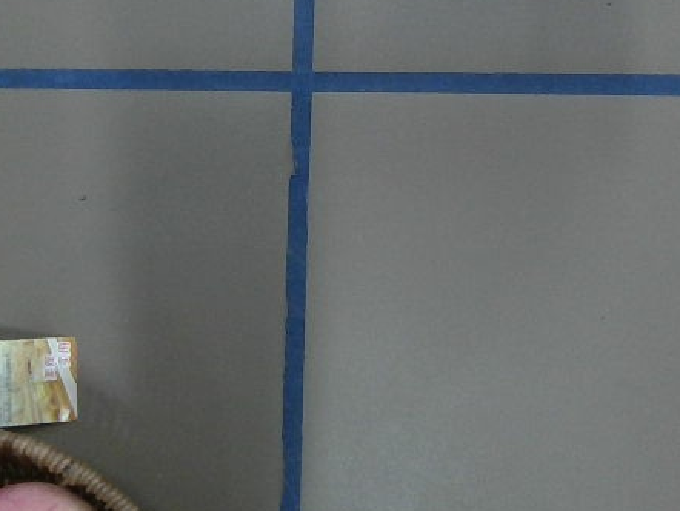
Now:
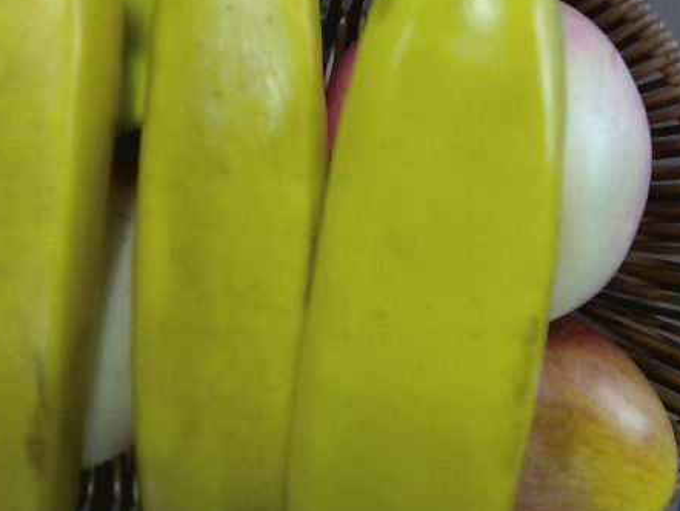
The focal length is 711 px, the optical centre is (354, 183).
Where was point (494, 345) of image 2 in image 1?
out of view
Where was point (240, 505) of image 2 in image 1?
out of view
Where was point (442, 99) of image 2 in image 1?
out of view
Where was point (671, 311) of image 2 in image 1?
out of view
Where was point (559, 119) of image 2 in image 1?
out of view
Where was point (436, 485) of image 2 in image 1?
out of view
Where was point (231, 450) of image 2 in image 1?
out of view
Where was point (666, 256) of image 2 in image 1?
out of view
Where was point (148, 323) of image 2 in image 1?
out of view
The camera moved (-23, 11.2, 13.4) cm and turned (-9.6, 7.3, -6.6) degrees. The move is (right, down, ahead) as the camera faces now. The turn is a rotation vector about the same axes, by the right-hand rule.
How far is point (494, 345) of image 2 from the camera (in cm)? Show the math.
In image 1: out of view, so can't triangulate
Depth ≈ 10.8 cm
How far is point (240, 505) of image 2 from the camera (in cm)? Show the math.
In image 1: out of view, so can't triangulate
Depth ≈ 12.6 cm
